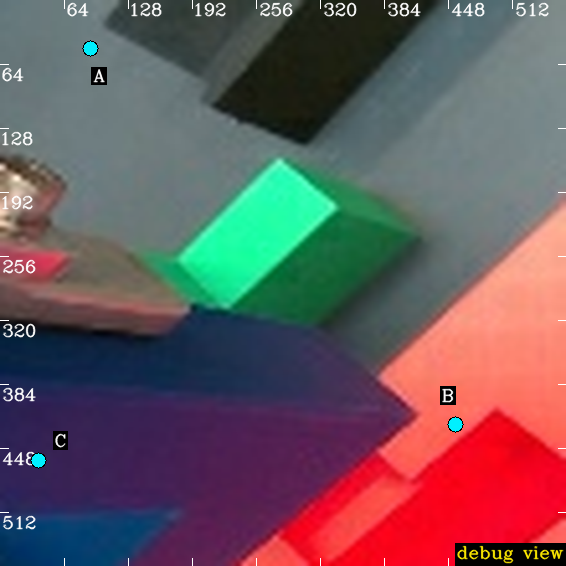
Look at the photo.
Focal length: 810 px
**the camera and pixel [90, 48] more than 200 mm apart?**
Yep.

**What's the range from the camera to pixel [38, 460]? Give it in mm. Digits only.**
129

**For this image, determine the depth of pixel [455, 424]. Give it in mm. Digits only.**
247

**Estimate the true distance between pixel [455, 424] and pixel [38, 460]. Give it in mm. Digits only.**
138

